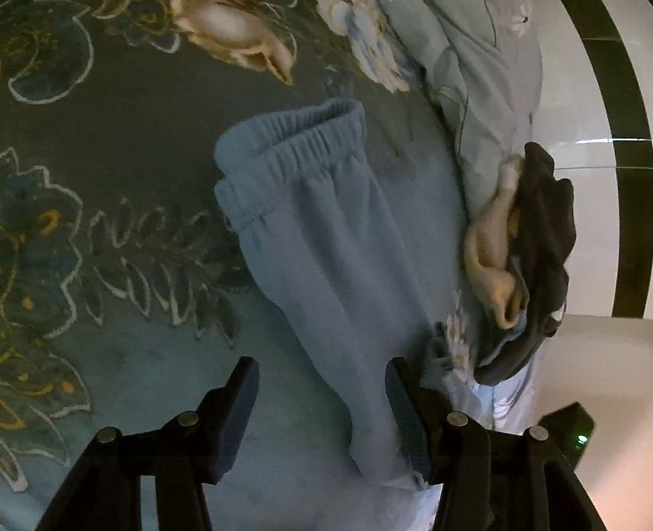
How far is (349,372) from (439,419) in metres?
0.116

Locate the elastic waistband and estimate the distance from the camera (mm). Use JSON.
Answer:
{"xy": [295, 143], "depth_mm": 129}

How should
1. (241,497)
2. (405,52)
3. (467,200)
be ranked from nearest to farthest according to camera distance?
(241,497) < (405,52) < (467,200)

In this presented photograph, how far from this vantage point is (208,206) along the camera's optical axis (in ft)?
0.474

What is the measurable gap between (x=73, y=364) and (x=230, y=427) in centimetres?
8.8

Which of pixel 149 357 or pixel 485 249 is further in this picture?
pixel 485 249

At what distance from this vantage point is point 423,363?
27.4cm

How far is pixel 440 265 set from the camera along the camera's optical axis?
13.23 inches

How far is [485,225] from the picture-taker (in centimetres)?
35.4

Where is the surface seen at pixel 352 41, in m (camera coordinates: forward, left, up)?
(0.240, -0.029, 0.237)

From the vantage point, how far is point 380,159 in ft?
0.836

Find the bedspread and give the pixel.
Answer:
[55,167]

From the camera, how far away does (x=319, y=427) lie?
0.194 m

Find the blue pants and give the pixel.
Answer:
[333,256]

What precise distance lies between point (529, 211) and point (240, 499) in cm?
49.2

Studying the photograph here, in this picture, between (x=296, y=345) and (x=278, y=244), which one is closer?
(x=278, y=244)

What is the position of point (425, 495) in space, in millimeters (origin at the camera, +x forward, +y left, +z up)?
(343, -166, -368)

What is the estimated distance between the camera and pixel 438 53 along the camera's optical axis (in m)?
0.292

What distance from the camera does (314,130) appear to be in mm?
133

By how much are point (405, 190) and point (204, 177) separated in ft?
0.668
